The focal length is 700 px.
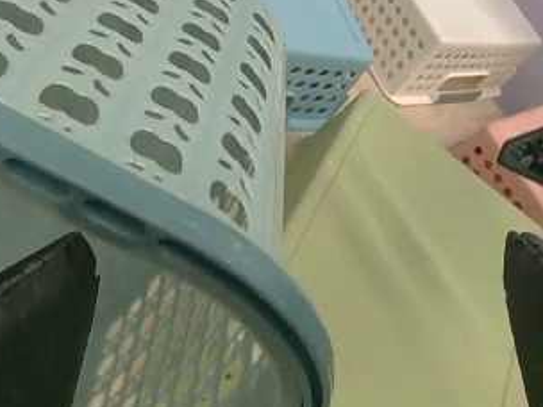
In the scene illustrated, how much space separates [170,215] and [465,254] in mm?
397

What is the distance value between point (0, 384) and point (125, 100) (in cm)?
7.5

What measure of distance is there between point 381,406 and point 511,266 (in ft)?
0.874

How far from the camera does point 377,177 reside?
0.493 metres

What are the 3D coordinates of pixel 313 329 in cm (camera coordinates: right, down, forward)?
(0.9, 2.6, 14.9)

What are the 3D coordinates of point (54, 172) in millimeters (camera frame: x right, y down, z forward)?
(-39, -6, 127)

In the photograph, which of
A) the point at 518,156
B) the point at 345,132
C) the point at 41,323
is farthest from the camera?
the point at 345,132

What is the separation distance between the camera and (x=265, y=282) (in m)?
0.138

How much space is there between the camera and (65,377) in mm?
133

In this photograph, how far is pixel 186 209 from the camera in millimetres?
135

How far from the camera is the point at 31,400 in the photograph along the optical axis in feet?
0.388

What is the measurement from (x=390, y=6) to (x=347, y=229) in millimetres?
320

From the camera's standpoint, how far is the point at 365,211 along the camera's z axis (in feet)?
1.535

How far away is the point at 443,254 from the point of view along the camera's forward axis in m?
0.484

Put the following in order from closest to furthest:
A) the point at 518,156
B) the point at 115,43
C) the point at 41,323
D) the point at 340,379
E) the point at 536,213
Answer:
the point at 41,323
the point at 115,43
the point at 518,156
the point at 340,379
the point at 536,213

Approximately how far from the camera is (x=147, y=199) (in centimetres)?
13.1

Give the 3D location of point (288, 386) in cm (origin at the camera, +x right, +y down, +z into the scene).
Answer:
(0.4, 4.2, 16.5)

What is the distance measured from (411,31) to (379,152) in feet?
0.695

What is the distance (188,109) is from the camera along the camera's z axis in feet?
0.572

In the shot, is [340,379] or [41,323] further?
[340,379]

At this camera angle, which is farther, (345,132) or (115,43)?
(345,132)

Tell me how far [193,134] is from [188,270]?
0.041 metres

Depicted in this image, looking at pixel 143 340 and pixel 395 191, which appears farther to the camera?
pixel 395 191
